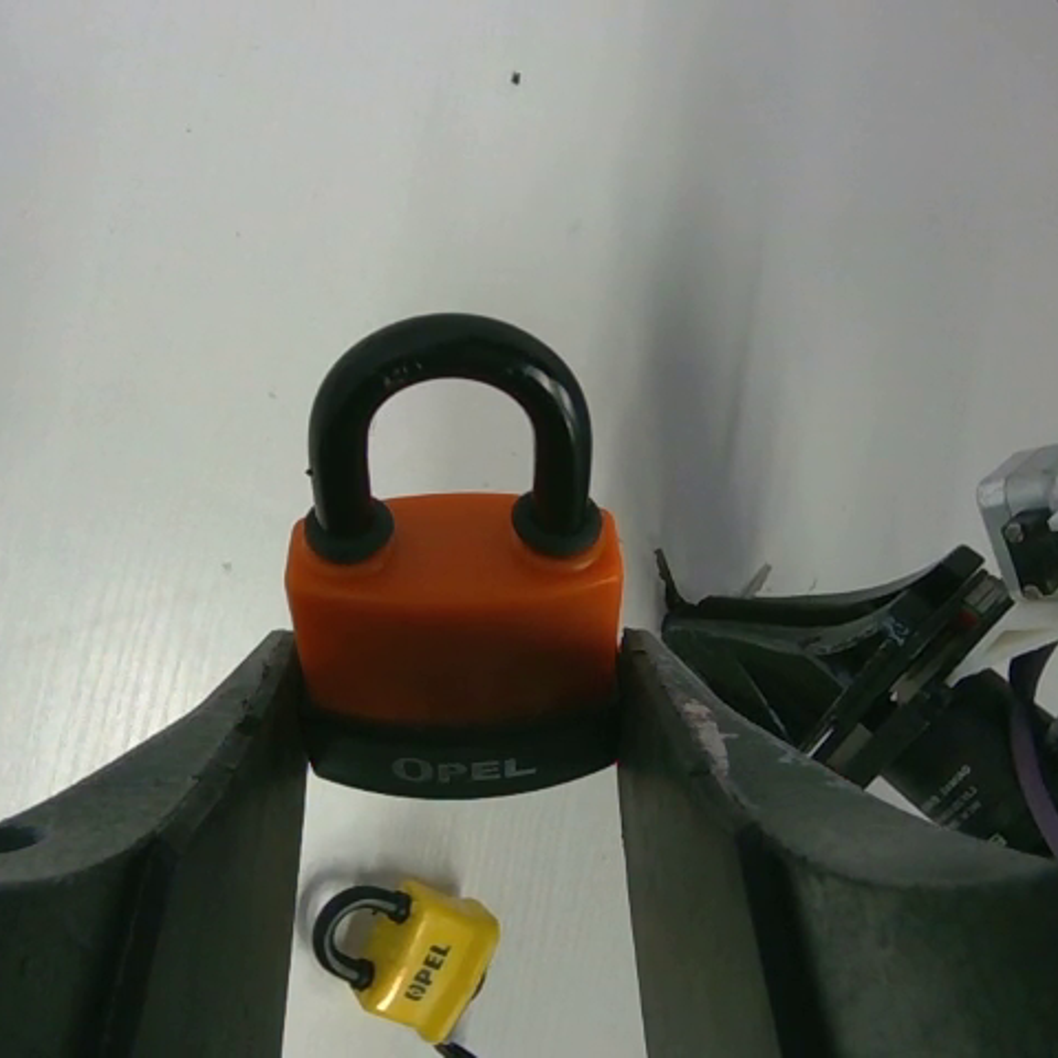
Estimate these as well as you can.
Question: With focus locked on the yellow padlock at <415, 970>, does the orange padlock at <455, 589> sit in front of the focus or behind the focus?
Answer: in front of the focus

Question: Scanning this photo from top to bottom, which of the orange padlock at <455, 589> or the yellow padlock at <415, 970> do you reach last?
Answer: the yellow padlock

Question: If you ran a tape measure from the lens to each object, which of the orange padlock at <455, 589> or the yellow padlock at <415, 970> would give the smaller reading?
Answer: the orange padlock

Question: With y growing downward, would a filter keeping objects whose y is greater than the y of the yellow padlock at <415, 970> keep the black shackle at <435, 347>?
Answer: no

